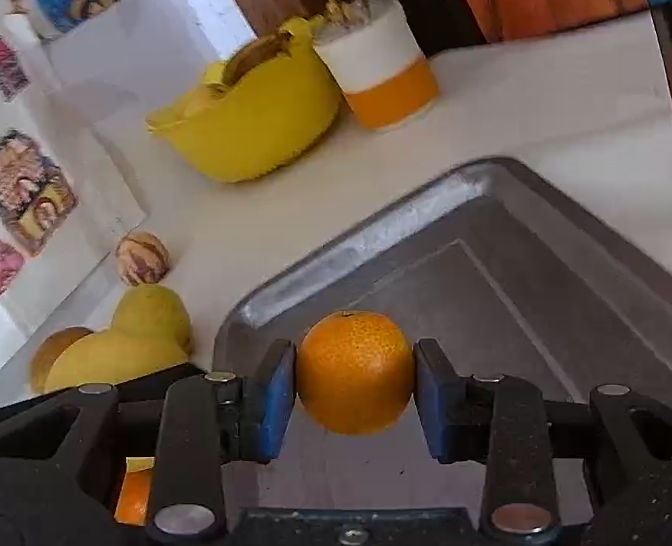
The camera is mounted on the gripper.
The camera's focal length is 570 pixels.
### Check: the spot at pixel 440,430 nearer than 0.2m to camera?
Yes

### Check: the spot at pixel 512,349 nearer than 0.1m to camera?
No

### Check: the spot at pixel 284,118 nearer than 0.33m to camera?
No

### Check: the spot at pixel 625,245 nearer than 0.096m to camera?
No

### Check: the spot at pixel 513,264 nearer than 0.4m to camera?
Yes

